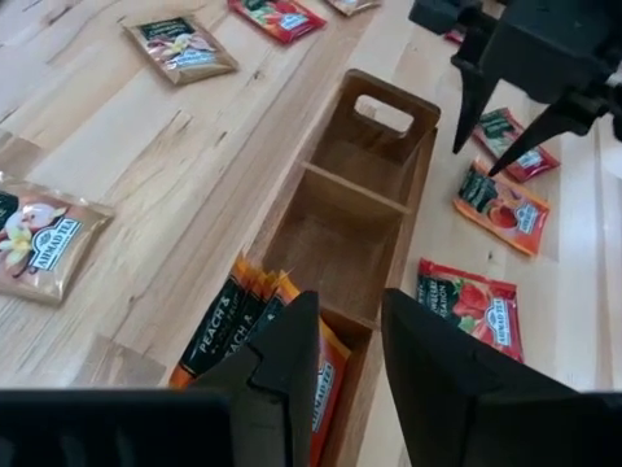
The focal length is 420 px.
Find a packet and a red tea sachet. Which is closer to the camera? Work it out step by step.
Packet: at (8, 240), depth ≈ 22.1 cm
Red tea sachet: at (463, 296), depth ≈ 28.1 cm
Depths: 22.1 < 28.1
Closer to the camera: packet
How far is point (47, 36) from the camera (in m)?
0.307
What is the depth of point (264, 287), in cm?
19.0
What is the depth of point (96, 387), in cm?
20.2
